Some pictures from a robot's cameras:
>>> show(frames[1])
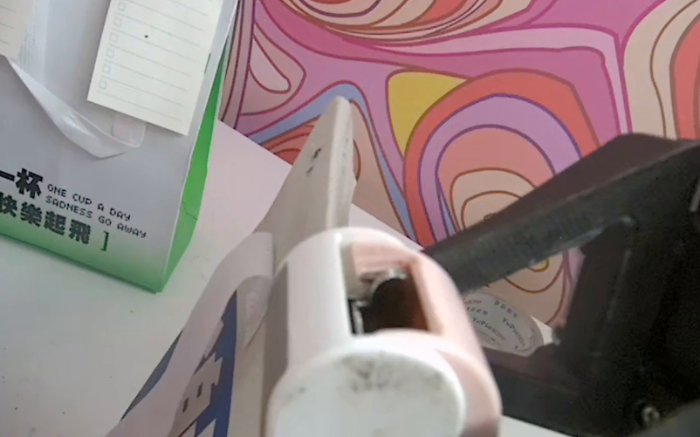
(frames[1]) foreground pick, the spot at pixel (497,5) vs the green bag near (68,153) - The green bag near (68,153).
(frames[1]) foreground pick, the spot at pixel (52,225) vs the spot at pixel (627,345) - The spot at pixel (627,345).
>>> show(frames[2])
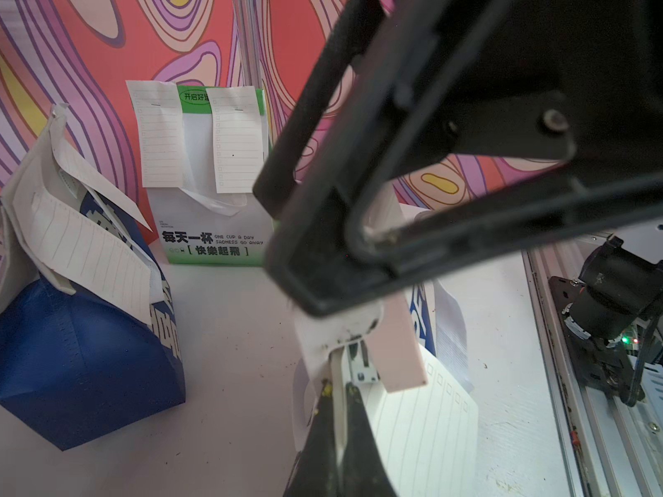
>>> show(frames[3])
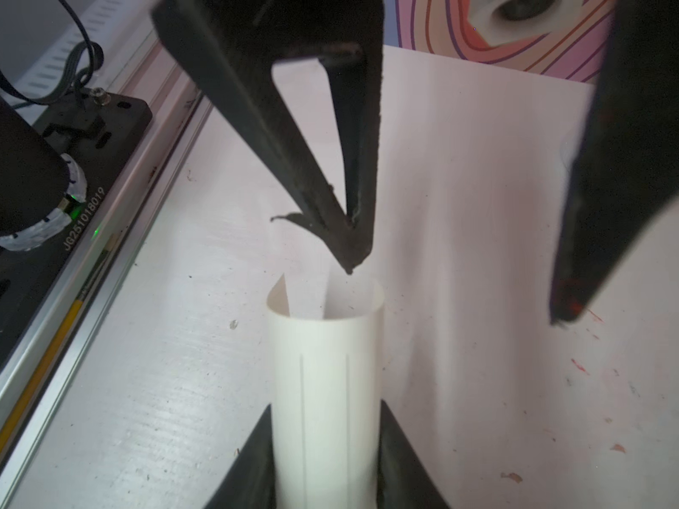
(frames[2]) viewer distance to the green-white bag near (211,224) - 467 mm.
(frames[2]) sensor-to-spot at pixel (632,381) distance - 347 mm.
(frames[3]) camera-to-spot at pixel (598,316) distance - 196 mm.
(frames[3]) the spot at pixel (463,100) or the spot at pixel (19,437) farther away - The spot at pixel (463,100).
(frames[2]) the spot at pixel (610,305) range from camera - 364 mm.
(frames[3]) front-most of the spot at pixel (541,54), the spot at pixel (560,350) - The spot at pixel (560,350).
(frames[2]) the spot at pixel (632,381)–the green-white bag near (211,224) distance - 625 mm.
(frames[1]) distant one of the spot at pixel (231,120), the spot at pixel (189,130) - The spot at pixel (231,120).
